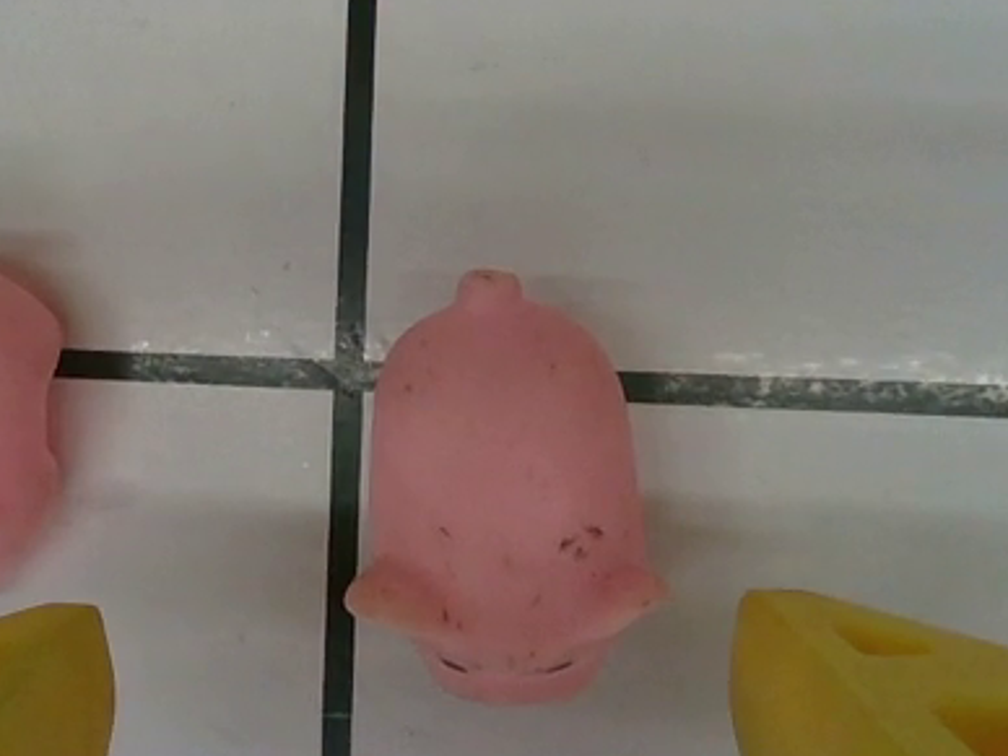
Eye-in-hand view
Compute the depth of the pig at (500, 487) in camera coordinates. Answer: approx. 10.8 cm
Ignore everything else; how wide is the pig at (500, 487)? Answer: approx. 3.6 cm
